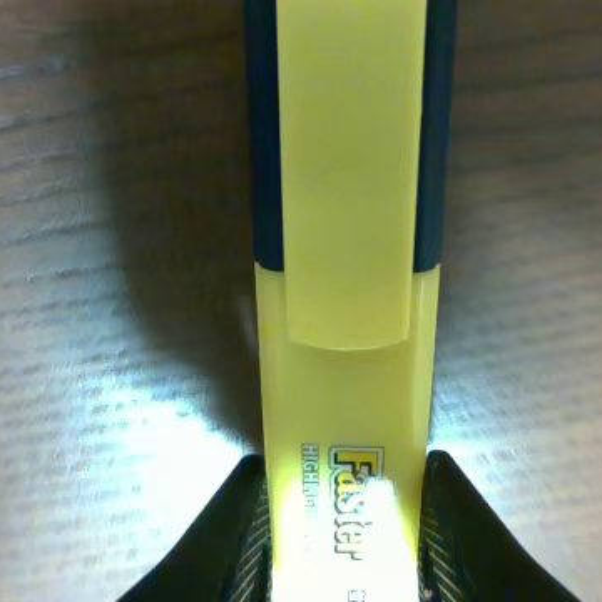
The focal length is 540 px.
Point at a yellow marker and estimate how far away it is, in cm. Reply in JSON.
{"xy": [350, 57], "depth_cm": 6.0}
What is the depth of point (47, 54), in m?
0.071
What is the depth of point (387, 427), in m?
0.077
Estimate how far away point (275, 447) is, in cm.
7.9
